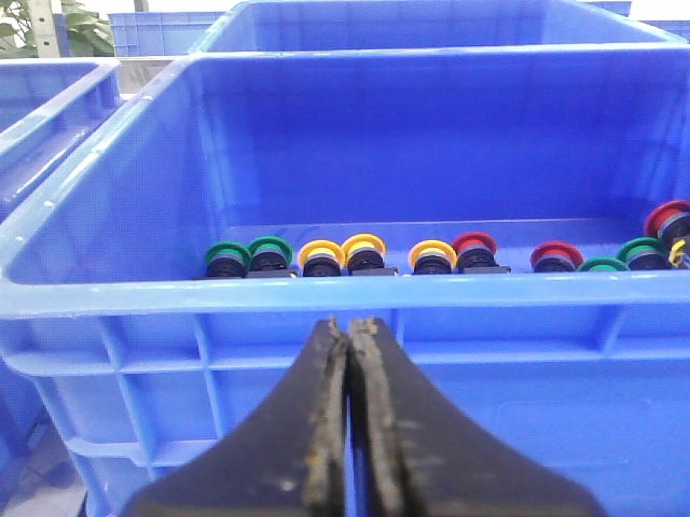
Operator: Compute the depth of point (x=403, y=75) in camera coordinates.
Robot: About 42.9 cm
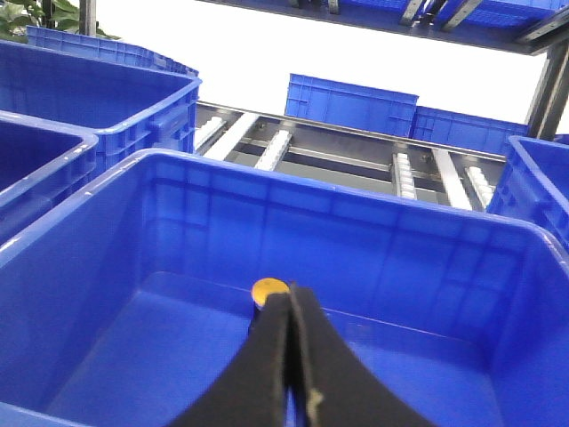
Operator: Compute the depth of point (x=164, y=115) in camera coordinates.
Robot: About 62.7 cm
